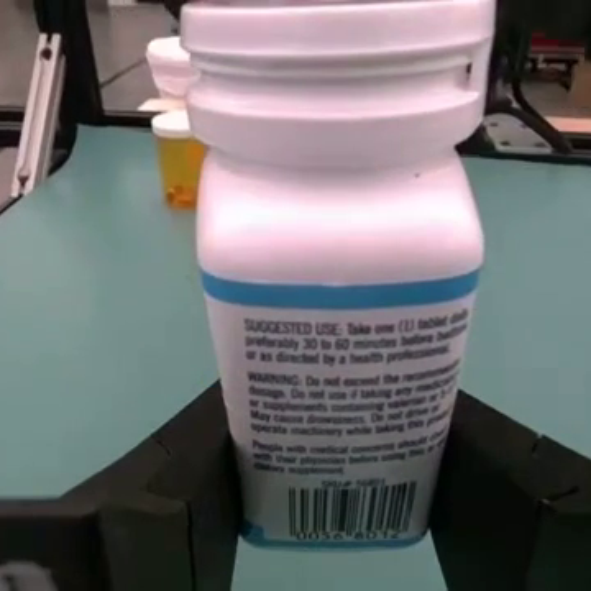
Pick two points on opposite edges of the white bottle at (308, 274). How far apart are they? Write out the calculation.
Actual span: about 3.3 cm
Endpoints: (202, 274), (476, 274)
Span in pixels = 476 - 202 = 274 px
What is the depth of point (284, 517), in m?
0.082
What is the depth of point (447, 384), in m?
0.072
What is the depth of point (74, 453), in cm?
22.8
